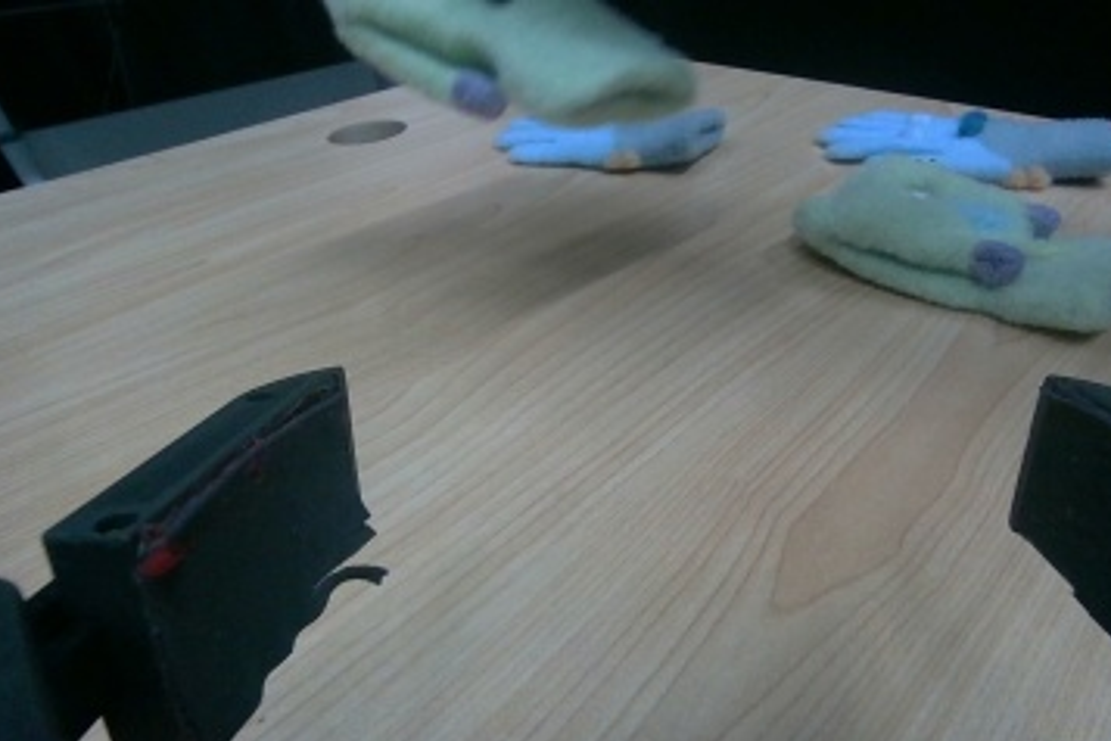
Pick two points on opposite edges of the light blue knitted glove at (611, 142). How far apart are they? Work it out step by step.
Real size ~ 12.5 cm
Edge pixels: (499, 149), (720, 137)
Size in pixels = sqrt((720 - 499)**2 + (149 - 137)**2) = 221 px
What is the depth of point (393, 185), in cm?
35.8
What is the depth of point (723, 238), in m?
0.28
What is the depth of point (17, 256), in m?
0.31
